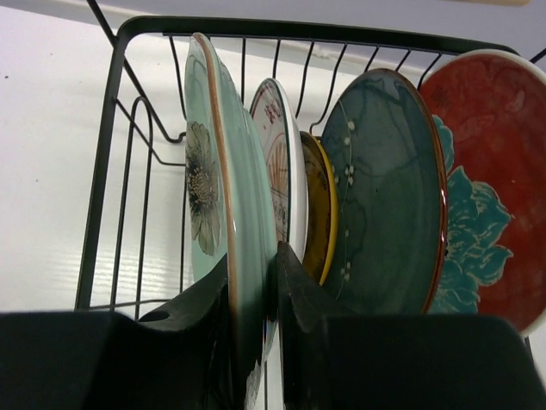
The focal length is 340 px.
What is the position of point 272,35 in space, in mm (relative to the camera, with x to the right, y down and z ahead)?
(0, -114, 230)

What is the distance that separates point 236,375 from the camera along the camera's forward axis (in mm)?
95

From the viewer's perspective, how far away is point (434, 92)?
0.281 m

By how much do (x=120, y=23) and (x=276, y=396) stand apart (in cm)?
44.4

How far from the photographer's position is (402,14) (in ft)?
1.176

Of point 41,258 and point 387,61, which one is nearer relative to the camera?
point 41,258

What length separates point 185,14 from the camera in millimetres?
394

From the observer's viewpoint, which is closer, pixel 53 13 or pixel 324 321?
pixel 324 321

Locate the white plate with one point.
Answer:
(281, 153)

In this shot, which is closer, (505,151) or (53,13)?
(505,151)

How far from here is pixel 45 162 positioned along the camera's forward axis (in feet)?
1.138

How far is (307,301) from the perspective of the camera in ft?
0.275

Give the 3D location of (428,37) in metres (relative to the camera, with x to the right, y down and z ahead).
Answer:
(0.114, -0.123, 0.248)

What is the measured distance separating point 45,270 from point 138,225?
93 mm

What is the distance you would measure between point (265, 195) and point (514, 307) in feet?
0.624

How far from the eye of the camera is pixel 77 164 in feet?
1.149

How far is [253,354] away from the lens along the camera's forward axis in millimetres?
107

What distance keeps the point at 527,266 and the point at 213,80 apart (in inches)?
8.47
